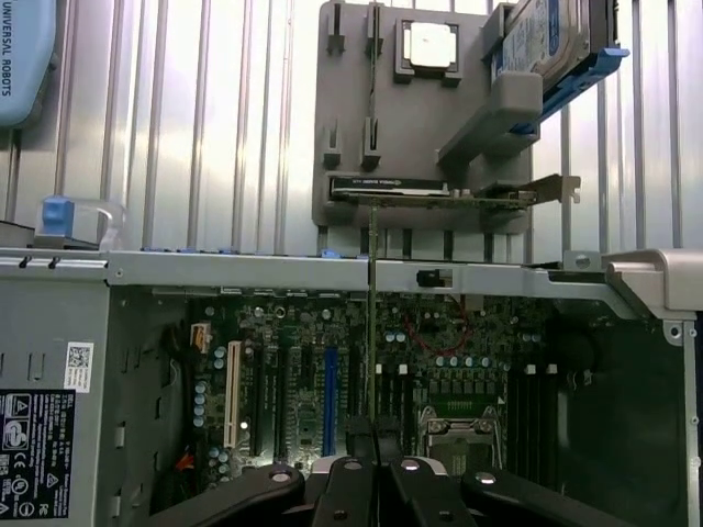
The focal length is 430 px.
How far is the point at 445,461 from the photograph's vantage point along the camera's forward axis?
1.236 ft

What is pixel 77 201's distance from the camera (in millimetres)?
255

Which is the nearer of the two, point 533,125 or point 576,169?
point 533,125

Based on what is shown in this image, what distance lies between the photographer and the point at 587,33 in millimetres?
272

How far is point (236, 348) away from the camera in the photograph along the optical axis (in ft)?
1.178

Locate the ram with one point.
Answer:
(371, 329)

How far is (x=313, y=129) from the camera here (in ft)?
1.334

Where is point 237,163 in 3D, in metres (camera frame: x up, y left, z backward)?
(0.098, 0.104, -0.400)

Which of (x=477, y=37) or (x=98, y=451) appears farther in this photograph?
(x=477, y=37)

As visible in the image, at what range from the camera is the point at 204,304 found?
373mm

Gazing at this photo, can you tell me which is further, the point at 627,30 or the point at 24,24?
the point at 627,30

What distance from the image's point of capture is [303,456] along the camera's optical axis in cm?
37.0

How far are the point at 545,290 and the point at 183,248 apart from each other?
0.979 ft

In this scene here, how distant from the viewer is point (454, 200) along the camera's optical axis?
13.24 inches

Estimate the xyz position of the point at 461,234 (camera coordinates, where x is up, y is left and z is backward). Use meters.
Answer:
(0.033, -0.107, -0.416)

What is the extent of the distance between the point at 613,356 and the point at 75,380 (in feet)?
1.166

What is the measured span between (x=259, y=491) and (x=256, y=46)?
0.421 metres

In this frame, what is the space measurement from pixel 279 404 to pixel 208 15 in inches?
14.48
